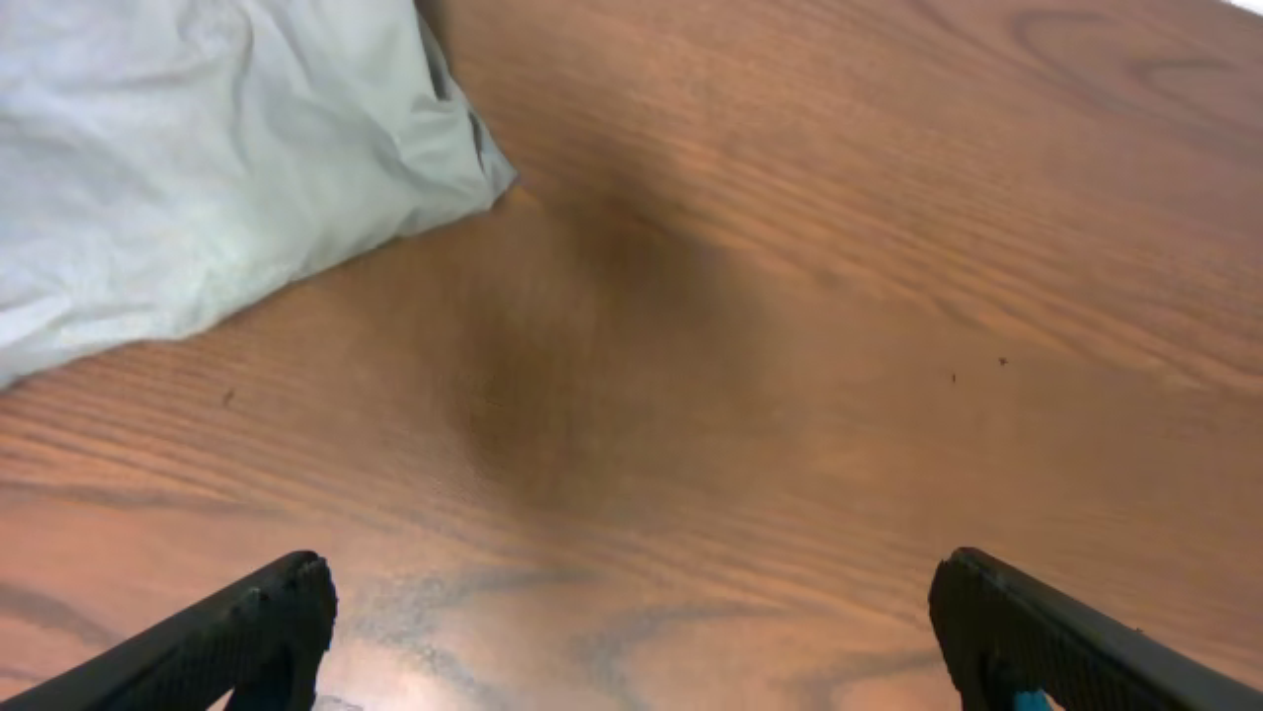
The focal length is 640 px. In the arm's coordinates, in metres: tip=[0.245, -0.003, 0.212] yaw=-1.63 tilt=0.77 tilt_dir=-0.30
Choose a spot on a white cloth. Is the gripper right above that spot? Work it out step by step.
White cloth: pixel (243, 137)
Spot straight below the gripper: (528, 556)
Gap right in the picture ~ -0.132 m
Gap up in the picture ~ 0.168 m
Picture right, in the arm's axes = (cos(yaw), sin(yaw)) = (cos(-1.63), sin(-1.63)) = (-0.059, -0.998)
Picture up, in the arm's axes = (-sin(yaw), cos(yaw)) = (0.998, -0.059)
Move = gap right * picture right + gap up * picture up = -0.132 * (-0.059, -0.998) + 0.168 * (0.998, -0.059) = (0.175, 0.122) m
Goal = tip + move = (0.245, -0.003) + (0.175, 0.122) = (0.420, 0.119) m
Distance to move = sqrt(0.175**2 + 0.122**2) = 0.213 m
Lined up (within 0.02 m)? 0.213 >= 0.02, so no
